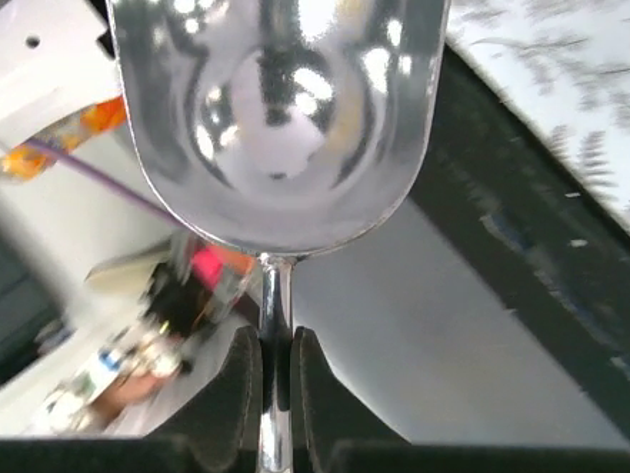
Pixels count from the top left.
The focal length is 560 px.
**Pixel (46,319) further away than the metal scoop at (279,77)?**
Yes

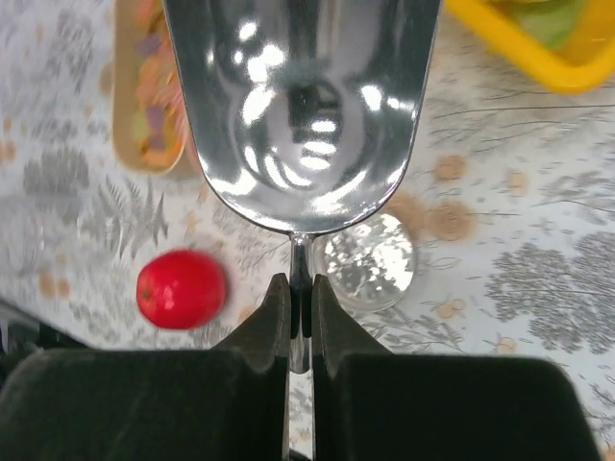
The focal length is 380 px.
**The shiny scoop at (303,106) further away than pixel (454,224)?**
No

